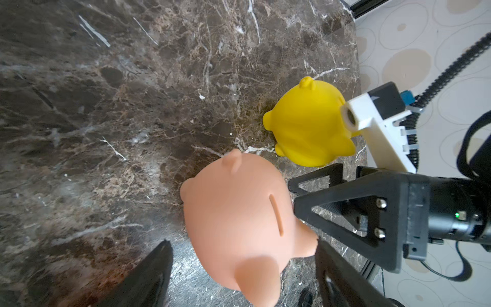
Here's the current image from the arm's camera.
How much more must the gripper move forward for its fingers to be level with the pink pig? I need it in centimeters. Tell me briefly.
2.4 cm more.
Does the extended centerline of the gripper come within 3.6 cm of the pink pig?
Yes
